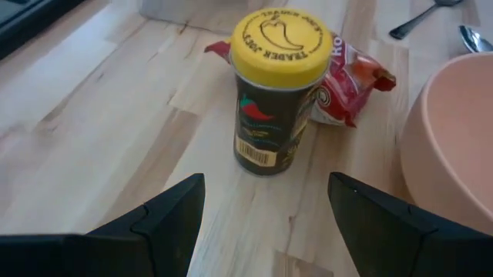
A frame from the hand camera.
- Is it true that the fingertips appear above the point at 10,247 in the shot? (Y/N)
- Y.
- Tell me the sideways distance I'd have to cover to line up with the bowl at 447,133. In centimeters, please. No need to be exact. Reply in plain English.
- The left/right gap between the gripper fingers and the bowl at 447,133 measures 15 centimeters to the right.
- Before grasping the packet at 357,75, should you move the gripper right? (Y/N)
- Y
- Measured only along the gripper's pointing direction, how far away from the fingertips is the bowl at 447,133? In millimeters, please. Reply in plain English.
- The fingertips would draw even with the bowl at 447,133 after a forward move of 92 millimeters.
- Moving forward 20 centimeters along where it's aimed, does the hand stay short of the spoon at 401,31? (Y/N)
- Y
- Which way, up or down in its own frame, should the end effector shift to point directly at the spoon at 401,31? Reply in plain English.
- To aim directly at the spoon at 401,31, the end effector must shift, in its own frame, up.
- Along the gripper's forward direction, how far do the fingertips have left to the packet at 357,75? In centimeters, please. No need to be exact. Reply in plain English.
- For the fingertips to be even with the packet at 357,75, the arm must advance 12 centimeters.
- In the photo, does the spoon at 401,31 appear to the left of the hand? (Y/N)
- N
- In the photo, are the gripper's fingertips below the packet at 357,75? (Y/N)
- Y.
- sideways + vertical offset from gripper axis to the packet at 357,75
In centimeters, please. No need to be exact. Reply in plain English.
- The in-plane displacement from the gripper axis to the packet at 357,75 amounts to 8 centimeters to the right and 4 centimeters up.
